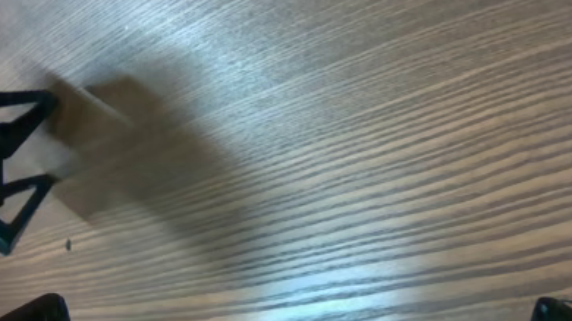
Estimate how far from the lens pixel (x=235, y=263) is. Report lengths in centimeters. Format: JSON
=> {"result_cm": 39.2}
What's the z-distance of pixel (x=446, y=236) from the camera, in centimeters? Format: JSON
=> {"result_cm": 31.0}
I'm trying to tell which is farther from the camera, pixel (x=405, y=200) or pixel (x=93, y=274). Format: JSON
=> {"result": "pixel (x=93, y=274)"}
Tell which is farther away: pixel (x=373, y=0) or pixel (x=56, y=210). Format: JSON
=> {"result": "pixel (x=56, y=210)"}
Pixel (x=321, y=205): more than 50 cm from the lens or not? Format: JSON
=> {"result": false}
Please compute the straight-line distance between pixel (x=373, y=0) and pixel (x=235, y=263). Report lengths in centimeters. Format: JSON
=> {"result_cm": 23.0}
